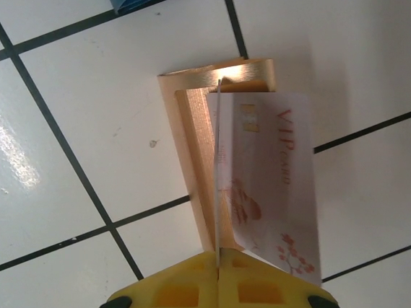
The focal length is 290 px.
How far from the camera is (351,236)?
0.621 feet

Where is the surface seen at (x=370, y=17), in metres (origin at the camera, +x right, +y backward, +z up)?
(0.083, -0.143, 0.069)

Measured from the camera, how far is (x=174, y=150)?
6.04 inches

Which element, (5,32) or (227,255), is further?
(5,32)

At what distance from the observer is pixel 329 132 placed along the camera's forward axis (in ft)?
0.530

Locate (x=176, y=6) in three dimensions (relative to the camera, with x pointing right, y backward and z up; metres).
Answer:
(-0.013, -0.131, 0.067)

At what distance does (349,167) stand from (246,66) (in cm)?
10.7

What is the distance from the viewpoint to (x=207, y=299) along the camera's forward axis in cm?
6.1

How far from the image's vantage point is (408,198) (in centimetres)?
18.5

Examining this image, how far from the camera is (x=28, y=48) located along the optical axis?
0.129 m

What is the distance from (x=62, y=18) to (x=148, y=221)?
0.111 metres

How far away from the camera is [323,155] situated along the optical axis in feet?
0.544

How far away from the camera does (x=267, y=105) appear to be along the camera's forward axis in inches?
4.10

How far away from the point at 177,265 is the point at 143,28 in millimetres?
106

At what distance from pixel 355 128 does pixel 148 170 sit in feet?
0.394

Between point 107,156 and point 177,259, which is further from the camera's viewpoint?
point 177,259

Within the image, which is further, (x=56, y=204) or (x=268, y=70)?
(x=56, y=204)
